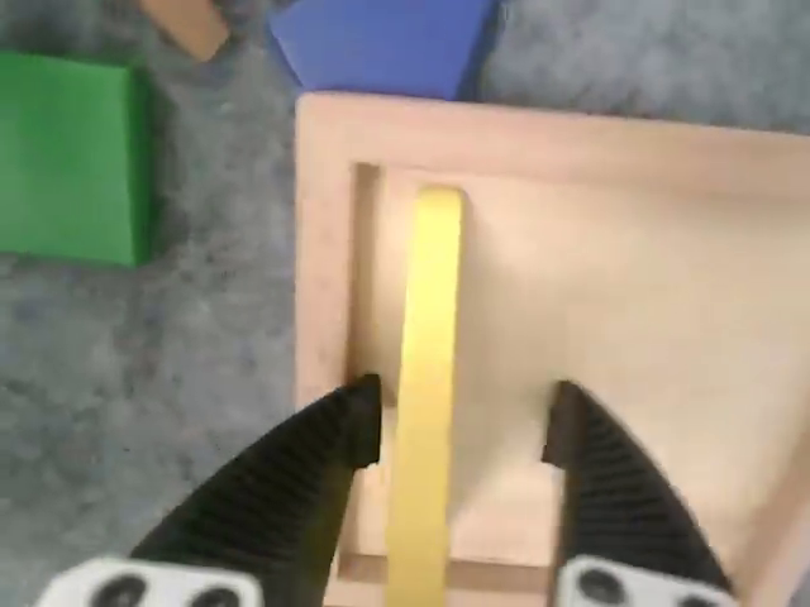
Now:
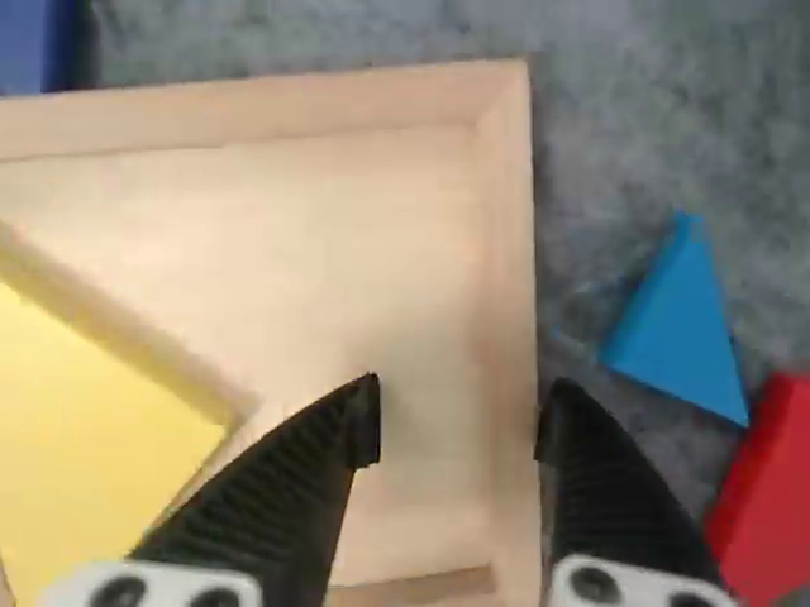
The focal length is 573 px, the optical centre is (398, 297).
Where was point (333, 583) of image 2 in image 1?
hidden
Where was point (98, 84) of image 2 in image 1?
[490, 89]
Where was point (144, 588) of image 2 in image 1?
on the gripper
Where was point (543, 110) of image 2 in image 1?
out of view
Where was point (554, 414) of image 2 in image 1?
on the gripper
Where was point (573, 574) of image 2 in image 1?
on the gripper
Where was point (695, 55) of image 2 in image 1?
out of view
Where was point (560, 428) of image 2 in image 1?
on the gripper
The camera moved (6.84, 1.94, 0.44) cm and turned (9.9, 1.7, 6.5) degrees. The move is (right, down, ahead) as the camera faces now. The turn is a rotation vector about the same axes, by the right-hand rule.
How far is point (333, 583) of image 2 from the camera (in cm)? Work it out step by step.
Match in image 1: hidden, so can't triangulate
Estimated depth ~ 14.3 cm
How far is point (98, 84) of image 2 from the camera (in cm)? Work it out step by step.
Match in image 1: (490, 89)
Lens distortion: small
Without the rotation = (490, 89) rotated by (-9.9, -1.7, -6.5) degrees = (451, 188)
Parallax in x = 451 - 98 = 353 px
Pixels from centre = 451 - 398 = 53 px
Depth = (focal length * move right - pixels from centre * move ahead) / parallax = (573 * 6.84 - 53 * 0.44) / 353 = (3919.32 - 23.32) / 353 = 3896 / 353 = 11.0 cm
